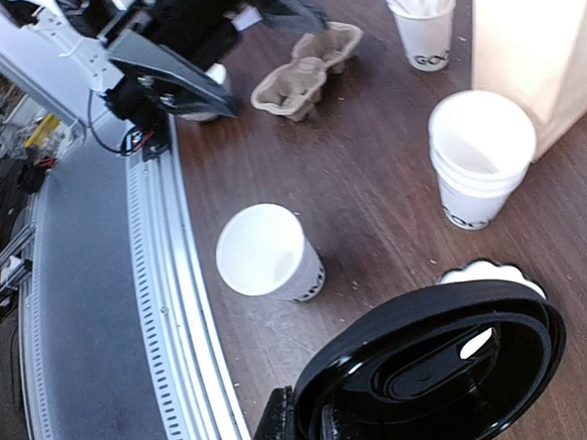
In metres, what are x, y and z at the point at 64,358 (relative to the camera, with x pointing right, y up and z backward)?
(-0.435, -0.258, -0.499)

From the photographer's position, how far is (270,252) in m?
0.353

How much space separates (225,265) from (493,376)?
25.5cm

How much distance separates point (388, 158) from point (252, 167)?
0.199m

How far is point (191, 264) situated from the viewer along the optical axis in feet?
1.532

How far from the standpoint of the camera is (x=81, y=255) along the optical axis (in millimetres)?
580

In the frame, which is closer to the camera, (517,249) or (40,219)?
(517,249)

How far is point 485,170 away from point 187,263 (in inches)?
15.63

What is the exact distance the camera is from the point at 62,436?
0.434 m

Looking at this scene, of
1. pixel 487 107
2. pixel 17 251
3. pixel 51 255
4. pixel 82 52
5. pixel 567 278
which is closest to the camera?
pixel 487 107

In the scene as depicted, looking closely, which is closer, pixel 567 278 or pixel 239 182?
pixel 567 278

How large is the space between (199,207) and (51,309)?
0.426m

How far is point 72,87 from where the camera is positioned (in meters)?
0.679

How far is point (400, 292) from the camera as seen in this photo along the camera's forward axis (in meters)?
0.347

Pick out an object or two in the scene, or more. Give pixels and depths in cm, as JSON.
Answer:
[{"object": "black domed plastic lid", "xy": [431, 370], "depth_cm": 9.4}]

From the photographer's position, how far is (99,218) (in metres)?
0.597

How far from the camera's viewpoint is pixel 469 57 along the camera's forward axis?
17.03 inches

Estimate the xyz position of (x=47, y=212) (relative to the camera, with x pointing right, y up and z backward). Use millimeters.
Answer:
(-640, 21, -714)
